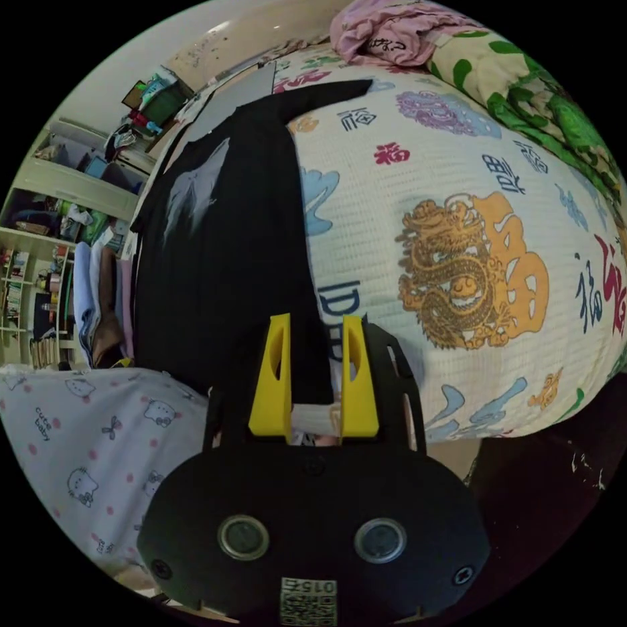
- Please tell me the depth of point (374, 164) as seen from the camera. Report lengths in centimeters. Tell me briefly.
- Estimated at 31.1 centimeters.
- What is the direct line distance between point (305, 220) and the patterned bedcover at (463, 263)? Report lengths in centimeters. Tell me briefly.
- Just about 29.4 centimeters.
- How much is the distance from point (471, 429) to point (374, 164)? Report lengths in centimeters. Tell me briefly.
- About 55.7 centimeters, straight-line.
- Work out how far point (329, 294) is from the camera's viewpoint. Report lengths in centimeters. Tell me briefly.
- Looks like 32.4 centimeters.
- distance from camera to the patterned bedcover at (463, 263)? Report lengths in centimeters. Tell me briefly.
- Estimated at 24.4 centimeters.
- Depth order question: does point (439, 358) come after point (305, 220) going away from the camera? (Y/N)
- N.
